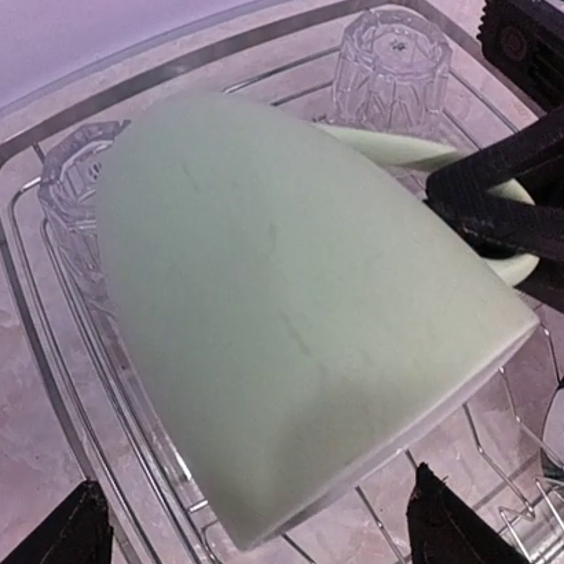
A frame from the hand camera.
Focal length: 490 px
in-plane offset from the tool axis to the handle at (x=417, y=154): Right: 0.046 m, up: 0.057 m.
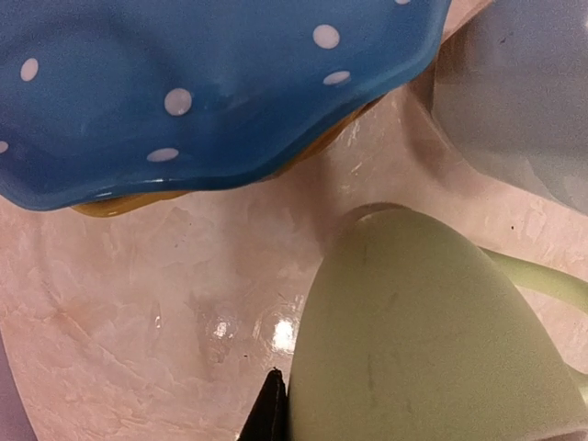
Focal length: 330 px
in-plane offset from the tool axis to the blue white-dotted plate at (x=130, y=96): Left: 0.044 m, up: 0.084 m.
